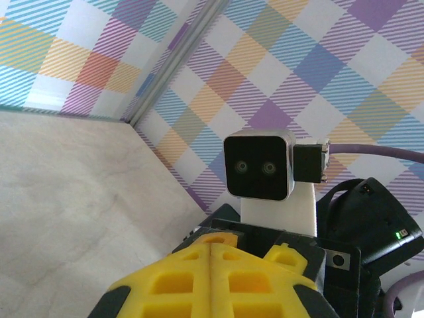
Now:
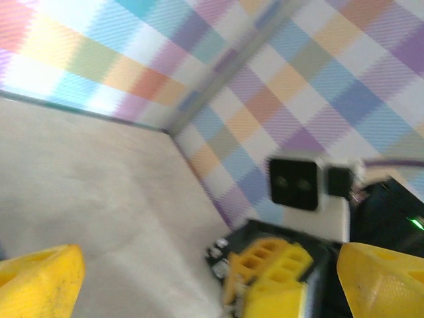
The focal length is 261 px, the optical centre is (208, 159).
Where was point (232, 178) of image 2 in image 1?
[204, 162]
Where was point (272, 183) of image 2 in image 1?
moved
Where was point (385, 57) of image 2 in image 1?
[343, 16]
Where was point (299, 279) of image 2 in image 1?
moved
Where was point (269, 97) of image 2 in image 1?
[230, 71]
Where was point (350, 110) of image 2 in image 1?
[313, 76]
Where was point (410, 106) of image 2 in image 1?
[371, 65]
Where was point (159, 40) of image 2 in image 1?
[101, 18]
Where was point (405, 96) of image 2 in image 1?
[366, 55]
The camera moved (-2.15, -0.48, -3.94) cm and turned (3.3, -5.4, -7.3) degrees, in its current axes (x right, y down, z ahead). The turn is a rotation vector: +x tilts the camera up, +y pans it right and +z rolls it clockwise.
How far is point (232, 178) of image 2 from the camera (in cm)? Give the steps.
In image 1: (204, 162)
Lens distortion: small
Without the rotation = (204, 162) rotated by (-3.3, 5.4, 7.3) degrees = (227, 178)
Disparity in x = 227 - 232 = -5 px, too small to triangulate
Estimated depth: about 82.4 cm
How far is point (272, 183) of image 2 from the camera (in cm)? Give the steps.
In image 1: it moved, so can't triangulate
Estimated depth: about 20.9 cm
